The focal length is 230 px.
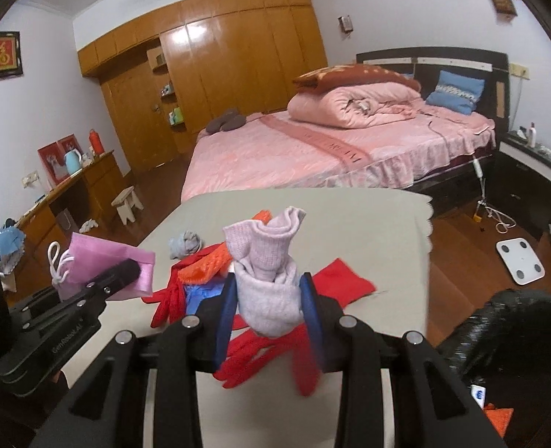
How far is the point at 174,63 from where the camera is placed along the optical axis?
2.254 m

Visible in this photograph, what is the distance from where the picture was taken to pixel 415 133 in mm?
875

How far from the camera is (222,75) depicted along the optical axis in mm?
2536

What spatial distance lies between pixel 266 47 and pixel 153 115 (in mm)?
2028

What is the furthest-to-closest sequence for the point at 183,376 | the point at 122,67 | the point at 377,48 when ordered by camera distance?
the point at 122,67 → the point at 377,48 → the point at 183,376

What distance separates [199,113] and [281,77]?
127.4cm

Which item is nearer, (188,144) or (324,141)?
(324,141)

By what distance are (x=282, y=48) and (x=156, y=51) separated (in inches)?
72.64

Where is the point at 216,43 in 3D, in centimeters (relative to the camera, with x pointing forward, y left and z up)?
(225.3, 77.6, 244.4)

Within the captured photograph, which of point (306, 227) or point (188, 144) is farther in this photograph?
point (188, 144)

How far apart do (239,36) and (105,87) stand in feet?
7.689

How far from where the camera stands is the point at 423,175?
0.855 metres

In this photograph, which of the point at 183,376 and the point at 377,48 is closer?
the point at 183,376

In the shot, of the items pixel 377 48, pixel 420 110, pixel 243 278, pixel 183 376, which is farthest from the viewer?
pixel 377 48

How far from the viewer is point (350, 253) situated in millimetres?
314

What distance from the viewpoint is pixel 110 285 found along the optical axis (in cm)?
12.7

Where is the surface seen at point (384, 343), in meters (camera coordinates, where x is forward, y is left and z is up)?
(0.069, -0.041, -0.044)

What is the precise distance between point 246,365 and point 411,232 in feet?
1.011

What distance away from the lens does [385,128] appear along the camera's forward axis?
0.951 meters

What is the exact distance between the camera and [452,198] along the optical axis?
964 mm

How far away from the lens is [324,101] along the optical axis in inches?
38.83

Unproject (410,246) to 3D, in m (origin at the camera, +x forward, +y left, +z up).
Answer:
(0.297, -0.203, -0.034)

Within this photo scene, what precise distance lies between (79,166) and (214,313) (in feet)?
7.511
